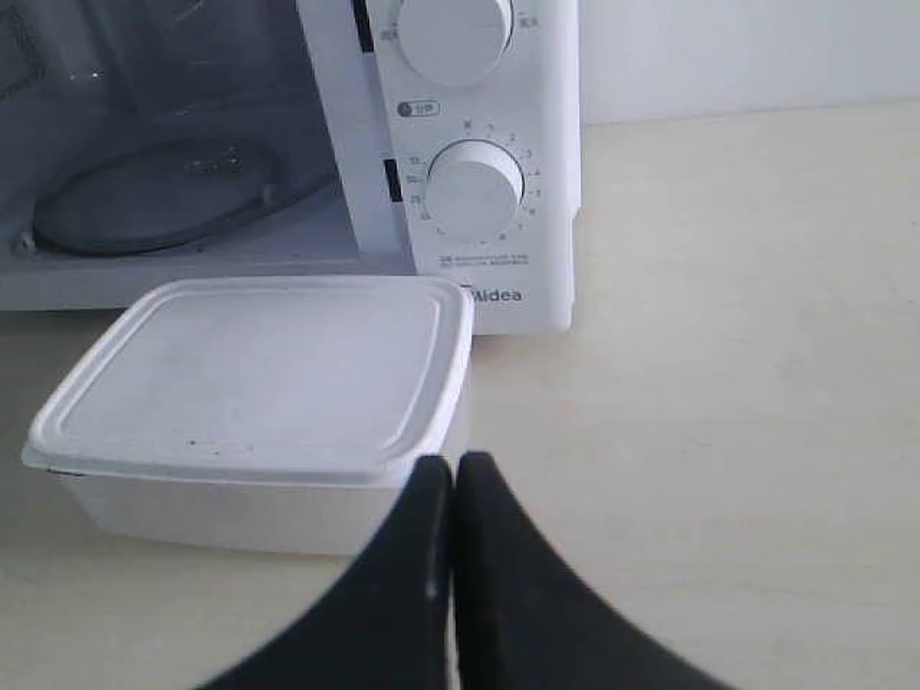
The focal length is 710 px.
gripper lateral delta to the white plastic container seen at [247, 413] ... 0.09 metres to the left.
end effector approach offset of the white plastic container seen at [247, 413] ... 0.17 metres.
